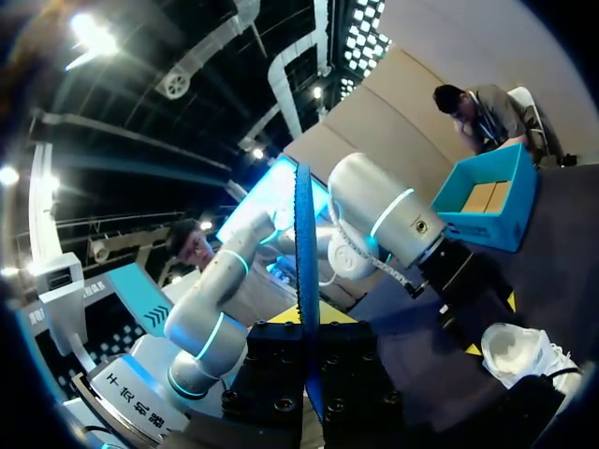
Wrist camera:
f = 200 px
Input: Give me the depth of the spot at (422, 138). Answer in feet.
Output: 6.7ft
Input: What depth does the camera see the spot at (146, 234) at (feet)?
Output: 16.2ft
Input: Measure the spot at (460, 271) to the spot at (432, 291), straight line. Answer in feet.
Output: 1.4ft
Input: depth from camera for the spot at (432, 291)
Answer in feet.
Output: 1.8ft
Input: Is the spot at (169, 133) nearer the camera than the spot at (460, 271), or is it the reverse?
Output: the spot at (460, 271)
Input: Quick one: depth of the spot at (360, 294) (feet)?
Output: 7.4ft
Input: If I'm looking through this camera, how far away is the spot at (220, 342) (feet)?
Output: 1.0ft
